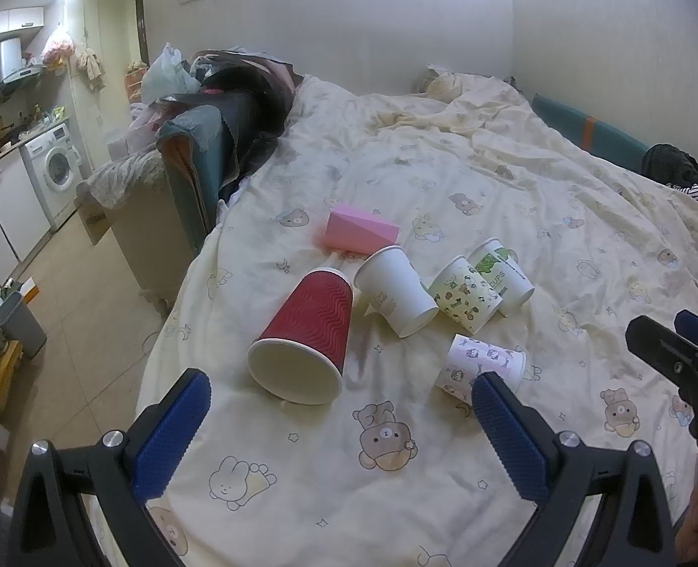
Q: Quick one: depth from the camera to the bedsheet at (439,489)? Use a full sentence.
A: The bedsheet at (439,489) has a depth from the camera of 20.4 centimeters.
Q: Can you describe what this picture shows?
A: Several paper cups and a pink object lie on a cream bedsheet with cartoon animals, seen between gripper fingers with blue pads, with a cluttered room and a washing machine behind.
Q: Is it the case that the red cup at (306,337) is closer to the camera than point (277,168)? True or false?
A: True.
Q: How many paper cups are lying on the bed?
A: Five cups
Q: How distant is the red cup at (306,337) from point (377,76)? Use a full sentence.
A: The distance from point (377,76) to the red cup at (306,337) is 159.4 centimeters.
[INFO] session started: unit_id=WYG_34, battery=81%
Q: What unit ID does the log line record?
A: The recorded unit ID is WYG_34.
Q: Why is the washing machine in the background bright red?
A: The washing machine is actually white, not red.
